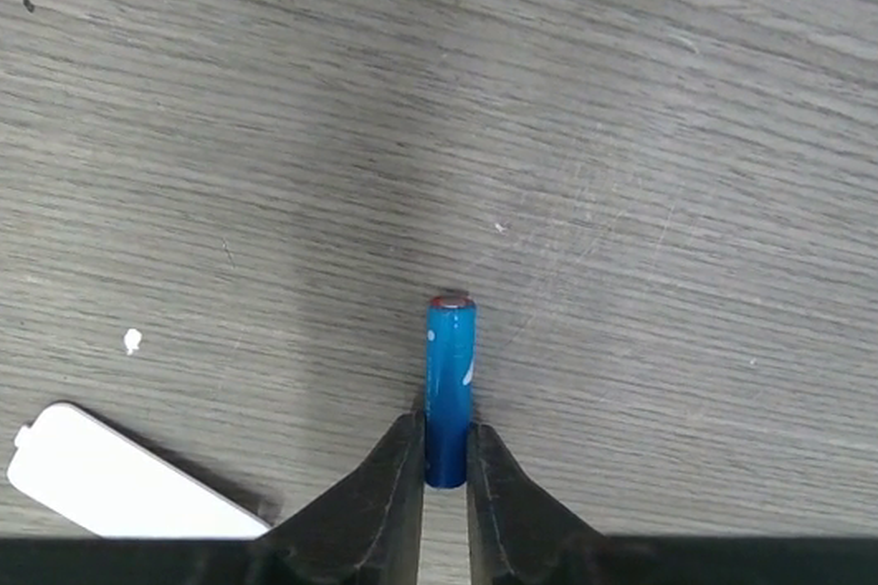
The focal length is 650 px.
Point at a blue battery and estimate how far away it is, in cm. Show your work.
Position in the image: (450, 313)
Endpoints: (447, 487), (452, 295)
Apparent size = sqrt((452 - 447)**2 + (487 - 295)**2) = 192 px
Real size ~ 4.2 cm
Depth = focal length * real size / apparent size = 650 * 4.2 / 192 = 14.2 cm
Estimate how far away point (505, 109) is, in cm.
12.4
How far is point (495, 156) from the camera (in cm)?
12.8
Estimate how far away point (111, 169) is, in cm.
12.3
